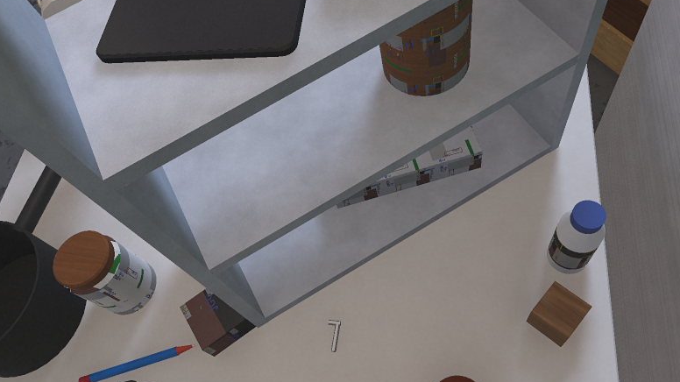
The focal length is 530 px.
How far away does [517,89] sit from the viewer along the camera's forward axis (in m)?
0.501

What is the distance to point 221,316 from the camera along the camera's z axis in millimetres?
602

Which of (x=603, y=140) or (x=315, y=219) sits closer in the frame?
(x=315, y=219)

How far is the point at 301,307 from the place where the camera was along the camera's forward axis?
2.060 feet

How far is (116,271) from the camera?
59.1 centimetres

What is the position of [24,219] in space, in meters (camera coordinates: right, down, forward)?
(-0.377, 0.034, 0.642)

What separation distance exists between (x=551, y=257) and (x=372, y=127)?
0.253m

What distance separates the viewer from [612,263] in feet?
2.692

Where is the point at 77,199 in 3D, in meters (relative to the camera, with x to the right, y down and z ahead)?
(-0.373, 0.012, 0.762)

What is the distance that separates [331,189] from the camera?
48.7 cm

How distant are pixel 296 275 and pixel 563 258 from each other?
298 millimetres

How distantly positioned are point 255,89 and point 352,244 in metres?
0.331

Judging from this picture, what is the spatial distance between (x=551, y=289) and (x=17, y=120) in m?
0.488

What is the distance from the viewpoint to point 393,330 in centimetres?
59.6

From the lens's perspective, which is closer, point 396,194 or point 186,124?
point 186,124

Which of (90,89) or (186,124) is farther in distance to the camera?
(90,89)

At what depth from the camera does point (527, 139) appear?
0.661 metres
